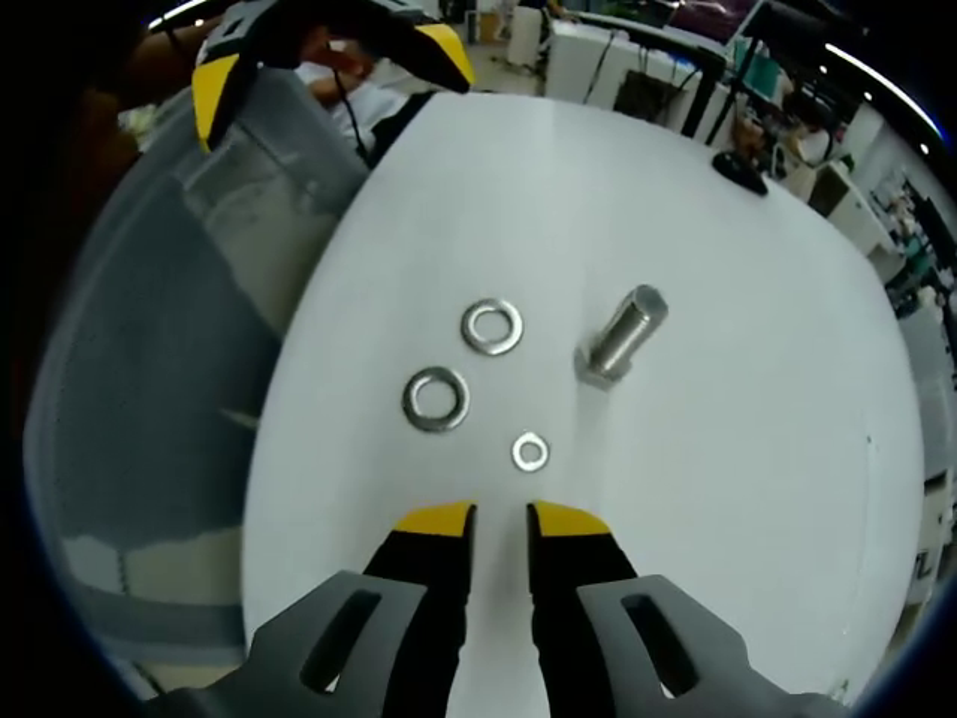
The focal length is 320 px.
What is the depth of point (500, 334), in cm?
18.0
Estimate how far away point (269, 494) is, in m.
0.137
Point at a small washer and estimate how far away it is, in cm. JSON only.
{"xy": [531, 450], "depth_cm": 15.4}
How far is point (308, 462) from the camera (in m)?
0.147
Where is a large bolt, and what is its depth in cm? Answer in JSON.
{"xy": [627, 337], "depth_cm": 12.8}
